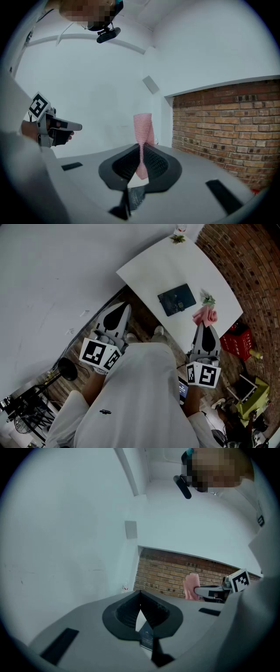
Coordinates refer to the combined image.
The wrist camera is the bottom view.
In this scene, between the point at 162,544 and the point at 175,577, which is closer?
the point at 162,544

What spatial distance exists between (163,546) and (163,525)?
293mm

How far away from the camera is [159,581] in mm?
904

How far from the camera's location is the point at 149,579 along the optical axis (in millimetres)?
941

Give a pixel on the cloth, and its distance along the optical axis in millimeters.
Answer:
(191, 586), 201 millimeters

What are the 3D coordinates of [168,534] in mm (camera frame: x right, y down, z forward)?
(367, -307, 771)

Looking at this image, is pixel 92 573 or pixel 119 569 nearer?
pixel 92 573

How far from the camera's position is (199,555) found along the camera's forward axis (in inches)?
25.85

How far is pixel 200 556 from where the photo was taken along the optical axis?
25.67 inches

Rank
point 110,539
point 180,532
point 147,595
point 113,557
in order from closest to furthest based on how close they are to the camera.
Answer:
point 147,595
point 110,539
point 113,557
point 180,532

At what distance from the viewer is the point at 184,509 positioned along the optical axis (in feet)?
2.416

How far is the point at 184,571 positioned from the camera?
2.755ft

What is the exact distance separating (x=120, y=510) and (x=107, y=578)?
2.318 feet

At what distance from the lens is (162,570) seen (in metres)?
0.913

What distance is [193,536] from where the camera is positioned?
27.06 inches

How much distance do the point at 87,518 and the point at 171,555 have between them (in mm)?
1007

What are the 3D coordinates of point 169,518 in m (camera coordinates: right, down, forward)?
(0.416, -0.549, 0.781)

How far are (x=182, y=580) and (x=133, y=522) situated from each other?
3.262ft
